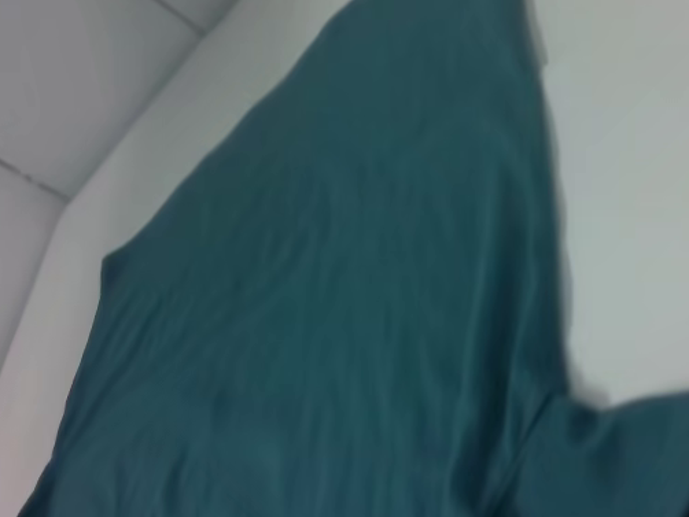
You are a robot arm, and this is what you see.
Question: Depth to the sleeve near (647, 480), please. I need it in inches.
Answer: Approximately 9.3in.

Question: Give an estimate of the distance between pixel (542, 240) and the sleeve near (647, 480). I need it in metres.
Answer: Approximately 0.118m.

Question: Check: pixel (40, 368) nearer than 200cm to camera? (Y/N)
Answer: Y.

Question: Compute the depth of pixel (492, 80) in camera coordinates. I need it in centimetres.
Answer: Approximately 42.8cm.

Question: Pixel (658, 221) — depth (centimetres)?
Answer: Approximately 28.9cm.

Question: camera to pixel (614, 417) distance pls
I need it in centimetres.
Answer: Approximately 25.5cm.

